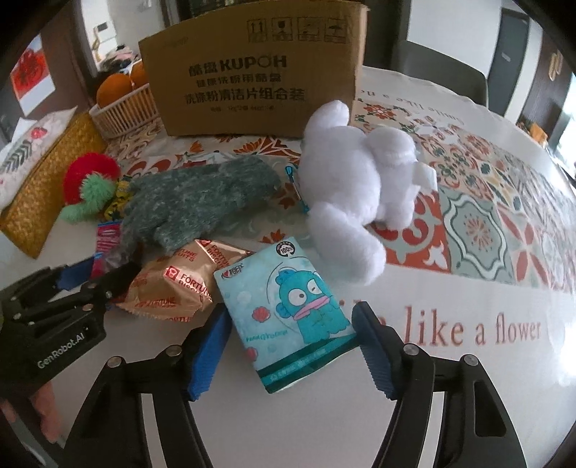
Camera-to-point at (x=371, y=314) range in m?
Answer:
Approx. 0.097 m.
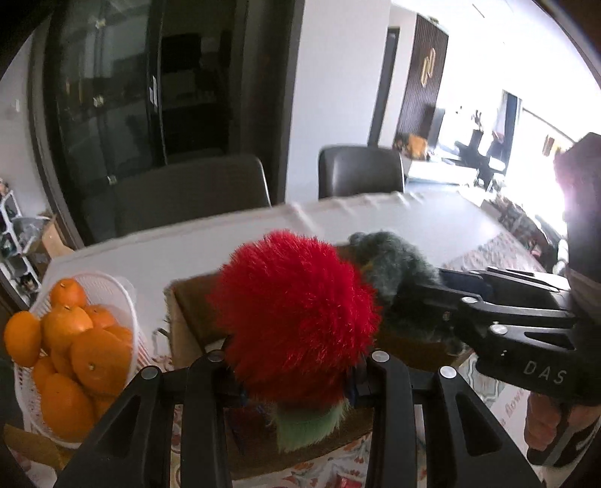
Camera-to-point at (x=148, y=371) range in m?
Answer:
Approx. 0.064 m.
